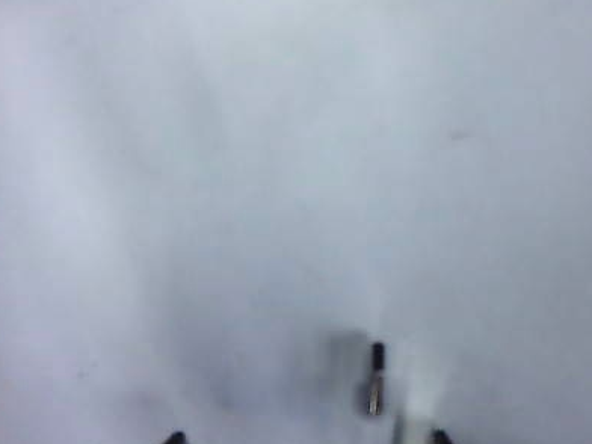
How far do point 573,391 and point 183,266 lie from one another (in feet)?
0.198

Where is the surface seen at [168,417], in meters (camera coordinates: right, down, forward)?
(-0.021, 0.032, 0.119)

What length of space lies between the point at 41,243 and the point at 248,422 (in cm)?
4.5

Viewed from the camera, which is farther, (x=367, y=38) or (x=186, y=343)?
(x=186, y=343)

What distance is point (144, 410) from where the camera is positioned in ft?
0.396

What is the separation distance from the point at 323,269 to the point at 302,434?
0.090ft

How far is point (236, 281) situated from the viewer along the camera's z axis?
10.8 cm

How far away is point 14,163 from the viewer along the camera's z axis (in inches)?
4.62

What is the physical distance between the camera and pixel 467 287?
0.094 m

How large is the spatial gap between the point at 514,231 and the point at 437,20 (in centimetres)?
3.0

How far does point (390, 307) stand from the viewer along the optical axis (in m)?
0.099

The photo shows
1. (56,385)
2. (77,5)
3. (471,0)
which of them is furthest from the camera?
(56,385)

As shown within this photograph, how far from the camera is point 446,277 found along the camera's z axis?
95mm

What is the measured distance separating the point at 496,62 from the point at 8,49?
7.5 centimetres

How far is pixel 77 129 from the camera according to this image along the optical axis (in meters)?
0.111

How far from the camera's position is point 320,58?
93 mm

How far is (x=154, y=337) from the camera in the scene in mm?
116

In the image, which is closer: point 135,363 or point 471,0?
point 471,0

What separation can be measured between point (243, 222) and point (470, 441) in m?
0.046

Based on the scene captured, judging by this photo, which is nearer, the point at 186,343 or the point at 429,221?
the point at 429,221

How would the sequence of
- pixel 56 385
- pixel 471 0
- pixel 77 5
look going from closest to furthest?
pixel 471 0, pixel 77 5, pixel 56 385

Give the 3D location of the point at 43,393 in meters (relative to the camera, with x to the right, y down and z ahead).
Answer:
(-0.043, 0.029, 0.128)

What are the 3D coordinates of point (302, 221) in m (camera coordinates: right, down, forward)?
(0.001, 0.000, 0.101)
